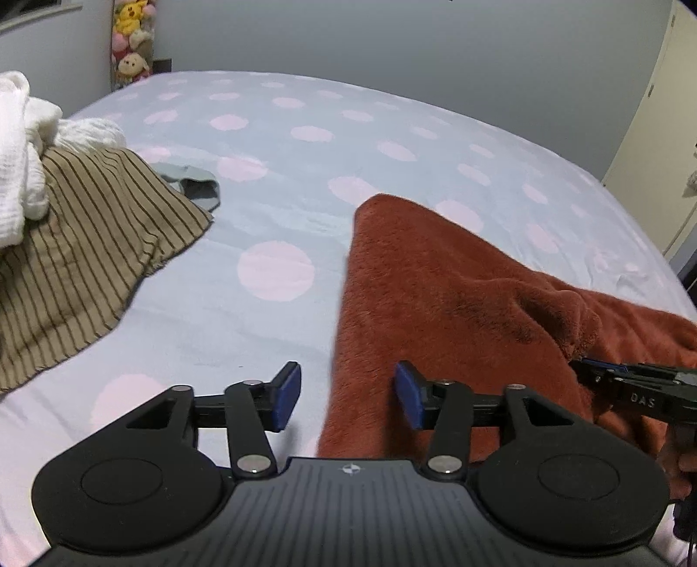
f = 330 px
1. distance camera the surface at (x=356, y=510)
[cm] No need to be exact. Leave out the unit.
5
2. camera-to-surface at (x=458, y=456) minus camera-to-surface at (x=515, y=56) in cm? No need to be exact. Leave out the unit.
-105
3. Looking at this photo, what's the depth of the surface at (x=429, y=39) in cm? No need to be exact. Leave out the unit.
115
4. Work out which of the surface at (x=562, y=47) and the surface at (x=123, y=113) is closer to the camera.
surface at (x=123, y=113)
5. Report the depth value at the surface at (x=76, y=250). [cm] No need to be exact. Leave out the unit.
20
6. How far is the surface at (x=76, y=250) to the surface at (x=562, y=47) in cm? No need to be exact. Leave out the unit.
191
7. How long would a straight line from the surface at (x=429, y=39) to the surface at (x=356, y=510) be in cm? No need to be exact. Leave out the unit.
165
